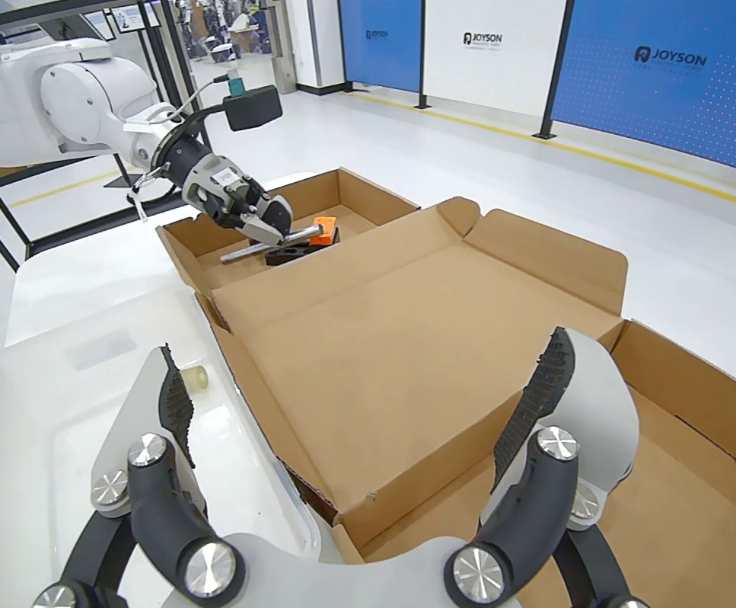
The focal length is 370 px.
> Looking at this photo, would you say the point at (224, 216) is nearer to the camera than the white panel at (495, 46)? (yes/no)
yes
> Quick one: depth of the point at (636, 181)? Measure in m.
2.280m
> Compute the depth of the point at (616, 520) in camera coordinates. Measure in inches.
10.3in
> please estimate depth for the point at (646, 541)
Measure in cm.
25.0cm
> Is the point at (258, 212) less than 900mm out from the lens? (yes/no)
yes
